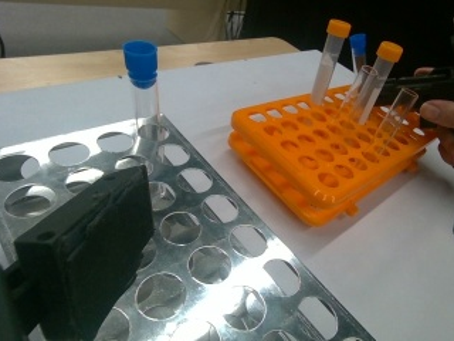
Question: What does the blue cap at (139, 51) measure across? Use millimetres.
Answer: ~15 mm

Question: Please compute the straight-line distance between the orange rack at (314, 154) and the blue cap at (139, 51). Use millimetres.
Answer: ~159 mm

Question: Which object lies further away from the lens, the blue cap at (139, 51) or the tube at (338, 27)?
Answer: The tube

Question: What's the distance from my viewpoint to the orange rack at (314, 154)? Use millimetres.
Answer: ~267 mm

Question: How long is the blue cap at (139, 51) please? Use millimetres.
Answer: ~23 mm

